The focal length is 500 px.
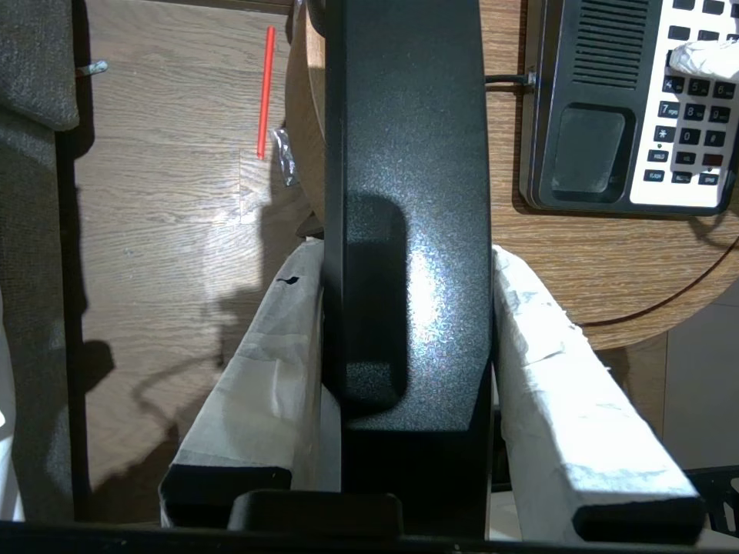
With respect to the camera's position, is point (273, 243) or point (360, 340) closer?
point (360, 340)

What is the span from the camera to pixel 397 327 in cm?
9.6

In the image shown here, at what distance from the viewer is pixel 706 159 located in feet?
1.077

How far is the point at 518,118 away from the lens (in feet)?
1.104

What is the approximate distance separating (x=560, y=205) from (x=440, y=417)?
27.0 centimetres

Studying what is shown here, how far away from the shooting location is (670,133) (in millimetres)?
320

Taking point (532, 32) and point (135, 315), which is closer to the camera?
point (532, 32)

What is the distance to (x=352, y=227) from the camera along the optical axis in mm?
97

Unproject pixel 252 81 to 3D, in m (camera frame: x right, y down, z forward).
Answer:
(-0.200, -0.334, 0.843)

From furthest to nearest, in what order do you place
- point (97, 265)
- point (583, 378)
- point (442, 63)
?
1. point (97, 265)
2. point (442, 63)
3. point (583, 378)

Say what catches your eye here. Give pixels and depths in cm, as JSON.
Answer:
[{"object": "phone handset", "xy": [406, 193], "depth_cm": 9.9}]

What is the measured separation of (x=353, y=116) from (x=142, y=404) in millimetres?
873

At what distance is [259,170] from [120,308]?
1.089 ft

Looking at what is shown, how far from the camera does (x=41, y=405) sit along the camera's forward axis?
605mm

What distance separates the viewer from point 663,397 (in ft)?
3.494

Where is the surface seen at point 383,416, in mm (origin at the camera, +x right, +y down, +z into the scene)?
(3, 26, 93)

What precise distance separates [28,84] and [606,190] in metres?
0.577

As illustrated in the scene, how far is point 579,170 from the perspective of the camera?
0.327 meters
